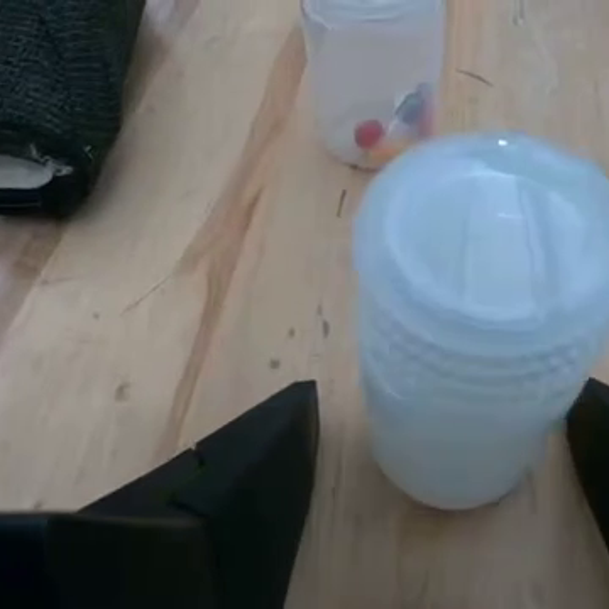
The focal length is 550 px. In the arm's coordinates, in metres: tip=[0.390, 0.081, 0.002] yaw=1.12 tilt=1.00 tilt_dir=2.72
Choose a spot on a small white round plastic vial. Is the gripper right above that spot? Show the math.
Small white round plastic vial: at (491, 313)
Where the gripper would land: (441, 402)
Offset right in the picture ~ 0.003 m
Offset up in the picture ~ -0.016 m (as if seen from straight overhead; perspective puts the point's pixel above the landing spot)
Picture right, in the arm's axes = (cos(yaw), sin(yaw)) = (cos(1.12), sin(1.12)) = (0.436, 0.900)
Picture up, in the arm's axes = (-sin(yaw), cos(yaw)) = (-0.900, 0.436)
Move = offset right * picture right + offset up * picture up = 0.003 * (0.436, 0.900) + (-0.016) * (-0.900, 0.436) = (0.016, -0.004) m
Goal = tip + move = (0.390, 0.081) + (0.016, -0.004) = (0.406, 0.077) m
Distance to move = sqrt(0.016**2 + (-0.004)**2) = 0.016 m
Lined up (within 0.02 m)? 0.016 < 0.02, so yes
